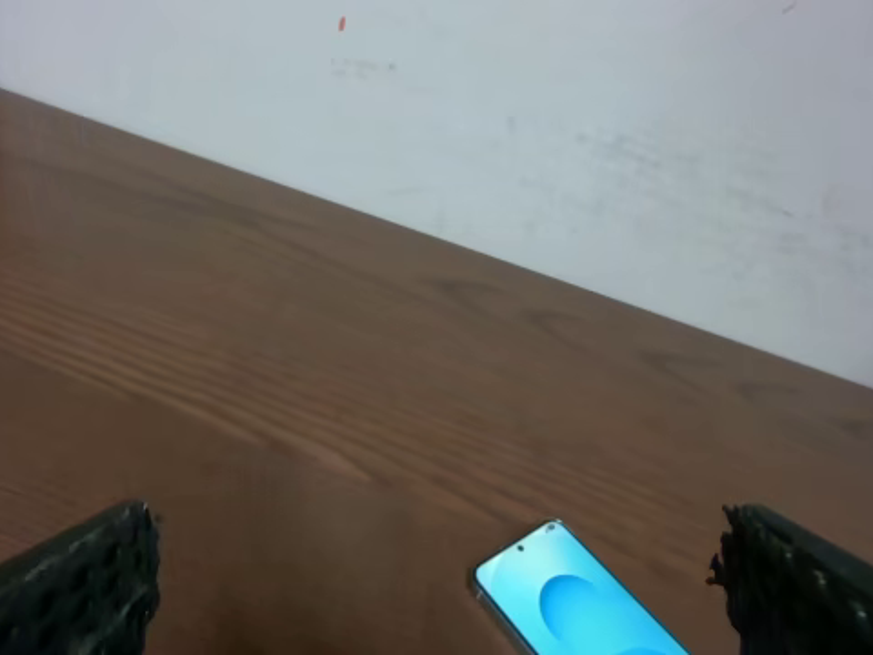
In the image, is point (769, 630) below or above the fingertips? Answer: below
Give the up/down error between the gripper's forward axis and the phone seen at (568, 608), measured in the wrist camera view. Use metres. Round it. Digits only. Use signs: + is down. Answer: 0.17
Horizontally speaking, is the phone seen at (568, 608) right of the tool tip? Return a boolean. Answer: true
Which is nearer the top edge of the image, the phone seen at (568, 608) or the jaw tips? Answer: the jaw tips
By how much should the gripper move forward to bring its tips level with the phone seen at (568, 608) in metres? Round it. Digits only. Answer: 0.12
